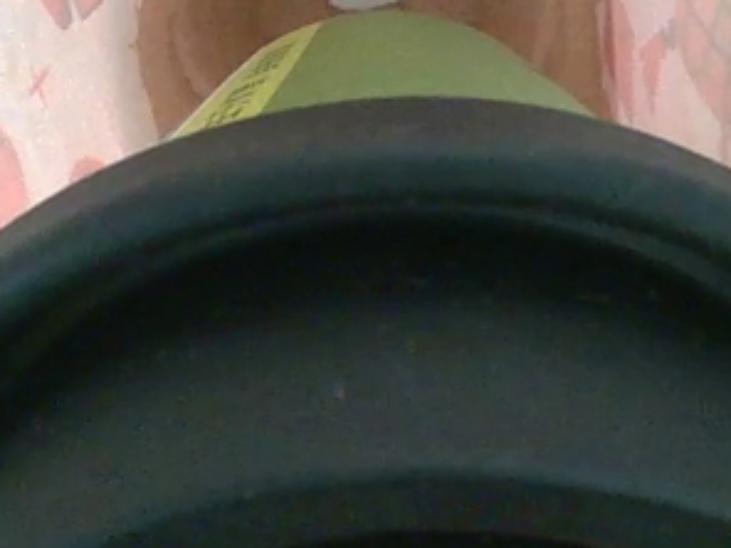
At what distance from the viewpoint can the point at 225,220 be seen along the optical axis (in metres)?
0.057

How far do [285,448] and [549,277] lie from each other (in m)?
0.019

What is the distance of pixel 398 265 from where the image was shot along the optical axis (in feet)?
0.190

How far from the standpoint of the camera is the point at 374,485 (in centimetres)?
4.7

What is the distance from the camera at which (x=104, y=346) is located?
0.061m

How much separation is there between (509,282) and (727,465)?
0.015 meters

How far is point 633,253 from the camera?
60 millimetres

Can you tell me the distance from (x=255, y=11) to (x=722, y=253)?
0.199 metres

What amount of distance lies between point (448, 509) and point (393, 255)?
0.017 metres

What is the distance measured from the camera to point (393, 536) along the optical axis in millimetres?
59

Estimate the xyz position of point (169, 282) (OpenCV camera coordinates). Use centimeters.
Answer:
(-1.2, 0.0, 6.1)

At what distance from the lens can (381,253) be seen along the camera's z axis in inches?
2.31

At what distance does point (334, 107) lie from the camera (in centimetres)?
6.0

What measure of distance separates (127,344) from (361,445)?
0.019 metres

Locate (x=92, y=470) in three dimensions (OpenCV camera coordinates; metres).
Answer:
(-0.015, 0.011, 0.054)

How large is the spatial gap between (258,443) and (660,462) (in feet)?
0.066

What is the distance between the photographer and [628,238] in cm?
5.8

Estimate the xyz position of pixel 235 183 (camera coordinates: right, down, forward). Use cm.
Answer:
(-0.7, -0.5, 5.6)
